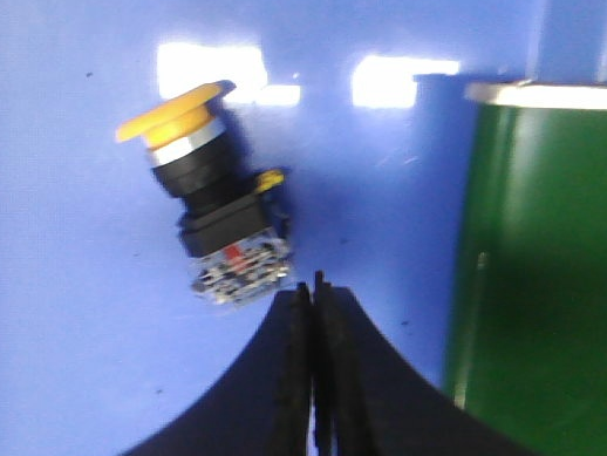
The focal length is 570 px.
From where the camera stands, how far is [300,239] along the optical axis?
0.737 feet

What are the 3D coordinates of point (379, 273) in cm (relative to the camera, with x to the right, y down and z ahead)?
(3.0, 1.8, 22.8)

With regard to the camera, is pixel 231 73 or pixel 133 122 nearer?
pixel 133 122

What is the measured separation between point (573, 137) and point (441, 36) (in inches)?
2.86

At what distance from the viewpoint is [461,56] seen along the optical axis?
200 mm

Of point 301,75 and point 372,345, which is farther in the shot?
point 301,75

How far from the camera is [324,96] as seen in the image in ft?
0.679

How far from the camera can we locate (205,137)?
183mm

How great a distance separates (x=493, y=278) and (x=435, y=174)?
6.1cm

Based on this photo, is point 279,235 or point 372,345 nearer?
point 372,345

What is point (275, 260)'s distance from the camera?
19.6cm

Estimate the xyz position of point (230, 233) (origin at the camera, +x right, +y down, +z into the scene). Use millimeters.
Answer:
(-25, 2, 193)

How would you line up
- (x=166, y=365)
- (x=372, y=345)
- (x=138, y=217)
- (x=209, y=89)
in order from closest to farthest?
(x=372, y=345), (x=209, y=89), (x=138, y=217), (x=166, y=365)

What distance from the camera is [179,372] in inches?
9.67

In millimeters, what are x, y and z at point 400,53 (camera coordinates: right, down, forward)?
(34, -62, 201)

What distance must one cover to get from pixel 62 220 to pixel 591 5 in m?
0.207

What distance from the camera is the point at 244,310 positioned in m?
0.236

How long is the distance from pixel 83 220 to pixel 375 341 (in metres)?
0.162

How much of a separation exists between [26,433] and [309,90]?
0.191 meters

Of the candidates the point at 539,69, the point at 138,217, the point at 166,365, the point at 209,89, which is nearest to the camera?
the point at 209,89

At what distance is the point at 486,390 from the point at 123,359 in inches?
5.80

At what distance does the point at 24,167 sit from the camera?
0.716 ft

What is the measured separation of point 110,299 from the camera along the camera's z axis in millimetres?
236
